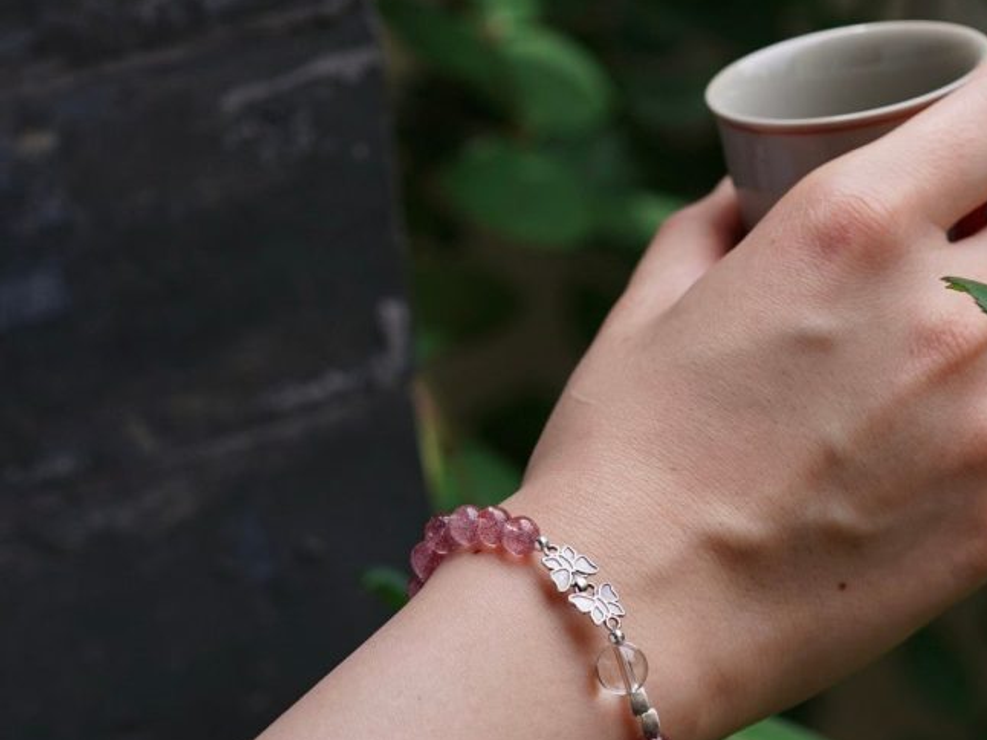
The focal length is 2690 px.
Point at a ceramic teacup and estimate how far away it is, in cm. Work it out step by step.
Location: (831, 97)
Opposite edges: (724, 146), (978, 32)
Apparent size = sqrt((978 - 724)**2 + (146 - 32)**2) = 278 px
Real size ~ 6.0 cm
Distance from the camera = focal length * real size / apparent size = 2690 * 6.0 / 278 = 58.1 cm
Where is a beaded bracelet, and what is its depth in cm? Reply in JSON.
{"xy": [607, 668], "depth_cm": 50.0}
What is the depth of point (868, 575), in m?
0.533
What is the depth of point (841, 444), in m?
0.516
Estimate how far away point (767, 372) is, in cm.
51.5
